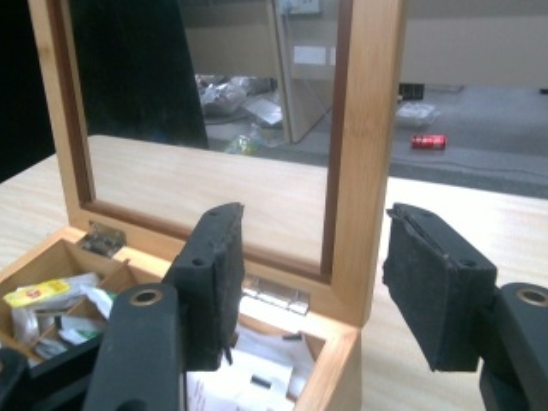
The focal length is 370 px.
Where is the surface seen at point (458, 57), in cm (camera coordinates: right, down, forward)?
(64.1, -51.6, 127.5)

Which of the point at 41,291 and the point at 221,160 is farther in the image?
the point at 41,291

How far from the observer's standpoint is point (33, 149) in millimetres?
932

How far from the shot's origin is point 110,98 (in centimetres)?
23.4

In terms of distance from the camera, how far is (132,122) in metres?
0.23

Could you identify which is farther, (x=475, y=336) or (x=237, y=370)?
(x=237, y=370)

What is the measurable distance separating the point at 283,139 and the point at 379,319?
6.14 inches

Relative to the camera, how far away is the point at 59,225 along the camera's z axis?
412mm

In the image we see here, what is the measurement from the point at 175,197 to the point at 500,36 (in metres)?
1.36

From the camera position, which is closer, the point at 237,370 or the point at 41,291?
the point at 237,370

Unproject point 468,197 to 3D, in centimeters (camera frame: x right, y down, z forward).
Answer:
(18.5, -0.7, 35.0)

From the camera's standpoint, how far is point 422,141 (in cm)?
158.6

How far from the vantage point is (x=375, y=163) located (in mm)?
149

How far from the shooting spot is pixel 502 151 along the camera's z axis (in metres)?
1.50

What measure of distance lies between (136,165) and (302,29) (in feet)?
0.46

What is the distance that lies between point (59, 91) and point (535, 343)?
275 mm

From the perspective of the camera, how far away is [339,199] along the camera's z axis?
0.16 meters
